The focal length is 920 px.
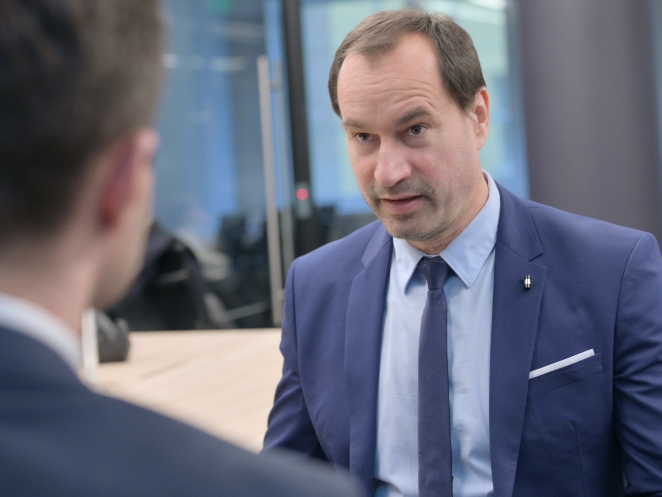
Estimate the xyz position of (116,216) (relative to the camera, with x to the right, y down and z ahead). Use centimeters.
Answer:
(-13, -2, 56)

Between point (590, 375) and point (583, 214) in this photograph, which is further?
point (583, 214)

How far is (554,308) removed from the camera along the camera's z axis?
1.42 m

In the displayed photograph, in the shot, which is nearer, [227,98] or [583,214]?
[583,214]

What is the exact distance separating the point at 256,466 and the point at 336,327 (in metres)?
1.06

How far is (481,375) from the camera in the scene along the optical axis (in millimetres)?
1426

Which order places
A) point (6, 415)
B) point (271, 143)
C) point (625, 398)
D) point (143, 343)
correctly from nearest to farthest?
1. point (6, 415)
2. point (625, 398)
3. point (143, 343)
4. point (271, 143)

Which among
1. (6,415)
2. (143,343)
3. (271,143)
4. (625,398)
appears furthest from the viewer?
(271,143)

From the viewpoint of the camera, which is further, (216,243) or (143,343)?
(216,243)

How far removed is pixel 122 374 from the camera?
102 inches

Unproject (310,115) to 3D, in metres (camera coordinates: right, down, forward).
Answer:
(-0.11, -0.70, 4.89)

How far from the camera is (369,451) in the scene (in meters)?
1.44

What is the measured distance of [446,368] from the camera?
1.41 meters

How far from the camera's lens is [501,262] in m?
1.48

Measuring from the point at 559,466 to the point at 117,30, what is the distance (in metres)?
1.03

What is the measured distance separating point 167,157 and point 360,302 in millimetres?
3684

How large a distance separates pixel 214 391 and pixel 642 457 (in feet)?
4.19

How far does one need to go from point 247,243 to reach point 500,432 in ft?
12.1

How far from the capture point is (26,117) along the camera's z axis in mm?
510

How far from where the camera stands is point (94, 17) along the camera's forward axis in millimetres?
533

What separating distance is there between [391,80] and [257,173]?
11.5 ft

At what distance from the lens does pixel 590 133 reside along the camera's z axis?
11.5 ft

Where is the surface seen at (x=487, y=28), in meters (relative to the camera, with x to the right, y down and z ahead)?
(0.77, -1.08, 4.59)
